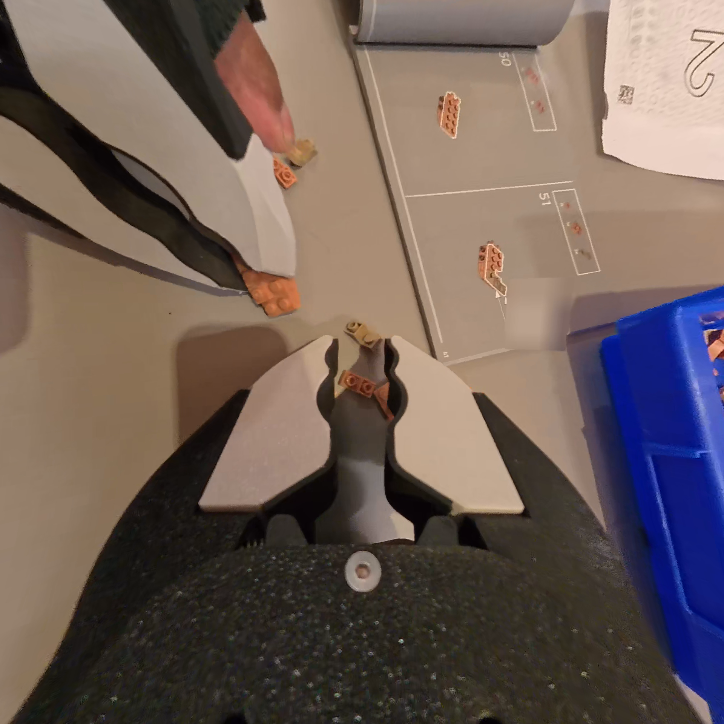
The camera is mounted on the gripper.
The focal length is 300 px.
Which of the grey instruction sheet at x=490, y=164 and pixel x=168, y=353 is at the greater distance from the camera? grey instruction sheet at x=490, y=164
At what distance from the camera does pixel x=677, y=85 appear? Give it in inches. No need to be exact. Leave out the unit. 8
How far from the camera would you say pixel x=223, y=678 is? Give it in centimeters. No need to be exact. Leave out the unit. 4
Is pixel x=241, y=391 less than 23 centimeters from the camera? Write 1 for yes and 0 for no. 1
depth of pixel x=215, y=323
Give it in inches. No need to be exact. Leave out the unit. 5
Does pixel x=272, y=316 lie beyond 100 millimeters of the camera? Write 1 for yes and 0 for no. 1
